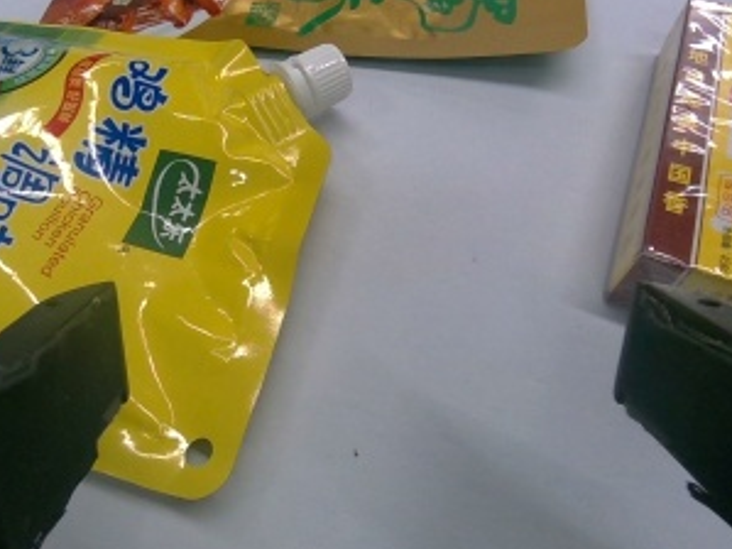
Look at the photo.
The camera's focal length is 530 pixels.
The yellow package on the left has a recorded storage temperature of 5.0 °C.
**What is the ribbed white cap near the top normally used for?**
Closing and resealing the spout

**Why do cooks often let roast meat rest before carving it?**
Resting helps the meat hold on to its juices when it is cut.

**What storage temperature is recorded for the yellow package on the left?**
5.0 °C

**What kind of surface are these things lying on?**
A plain white surface

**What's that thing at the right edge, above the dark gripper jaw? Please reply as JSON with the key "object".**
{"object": "yellow and dark red box"}

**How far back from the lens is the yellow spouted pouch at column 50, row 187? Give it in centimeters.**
14.9

